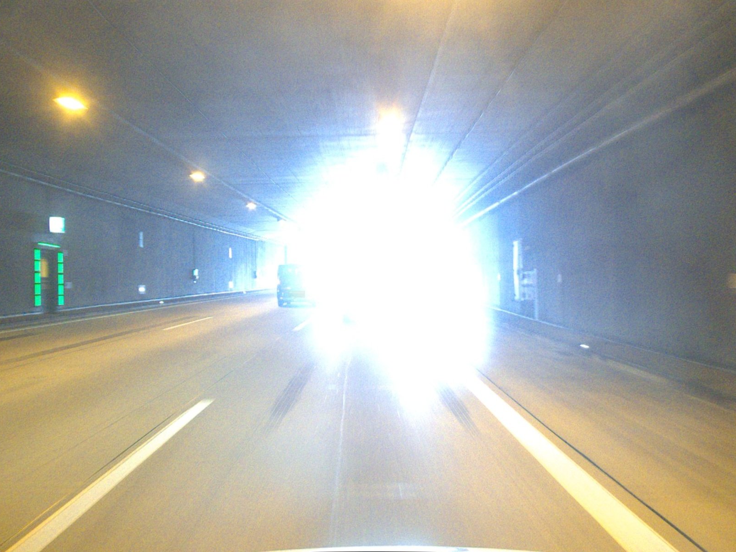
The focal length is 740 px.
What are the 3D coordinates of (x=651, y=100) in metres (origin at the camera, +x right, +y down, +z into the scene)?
(4.95, -2.92, 12.95)

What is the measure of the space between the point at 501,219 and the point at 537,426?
74.0ft

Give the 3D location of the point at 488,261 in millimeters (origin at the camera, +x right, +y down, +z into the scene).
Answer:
(5444, -627, 33511)

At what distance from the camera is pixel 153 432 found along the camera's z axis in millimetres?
7300

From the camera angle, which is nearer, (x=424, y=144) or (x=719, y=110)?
(x=719, y=110)

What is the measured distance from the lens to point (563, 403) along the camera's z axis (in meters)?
9.24

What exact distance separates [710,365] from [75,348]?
471 inches

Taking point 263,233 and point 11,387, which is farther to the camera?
point 263,233

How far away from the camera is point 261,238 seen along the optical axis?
65.3 metres

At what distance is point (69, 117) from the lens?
1683 centimetres

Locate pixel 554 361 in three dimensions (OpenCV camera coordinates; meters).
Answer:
(3.48, 1.53, 13.90)

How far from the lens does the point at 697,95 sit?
435 inches

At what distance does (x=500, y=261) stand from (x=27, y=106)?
1937 centimetres

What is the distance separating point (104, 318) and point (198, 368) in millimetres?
14674

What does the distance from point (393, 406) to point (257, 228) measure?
156 feet

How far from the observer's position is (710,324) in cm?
1158

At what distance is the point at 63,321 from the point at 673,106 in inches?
759

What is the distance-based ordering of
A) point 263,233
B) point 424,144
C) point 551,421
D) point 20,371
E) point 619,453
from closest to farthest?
1. point 619,453
2. point 551,421
3. point 20,371
4. point 424,144
5. point 263,233

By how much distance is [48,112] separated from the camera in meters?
16.3

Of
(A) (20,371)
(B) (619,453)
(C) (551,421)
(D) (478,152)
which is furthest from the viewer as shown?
(D) (478,152)

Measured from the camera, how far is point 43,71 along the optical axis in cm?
1269

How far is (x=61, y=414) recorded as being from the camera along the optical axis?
8256 millimetres

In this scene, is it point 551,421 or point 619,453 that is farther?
point 551,421
